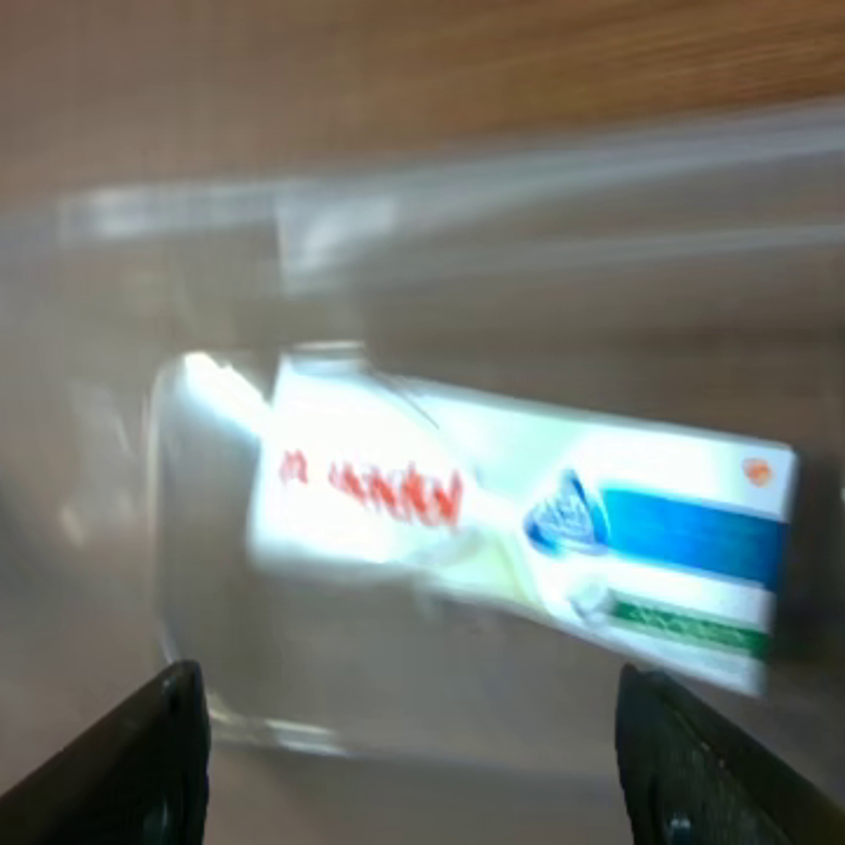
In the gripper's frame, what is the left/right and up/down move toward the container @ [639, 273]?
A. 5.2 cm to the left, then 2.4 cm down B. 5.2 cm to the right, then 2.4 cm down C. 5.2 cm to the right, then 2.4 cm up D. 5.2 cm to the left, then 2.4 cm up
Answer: C
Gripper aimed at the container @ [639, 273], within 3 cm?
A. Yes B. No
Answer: B
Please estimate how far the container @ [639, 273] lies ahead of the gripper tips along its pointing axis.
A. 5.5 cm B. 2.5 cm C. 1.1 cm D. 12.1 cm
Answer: D
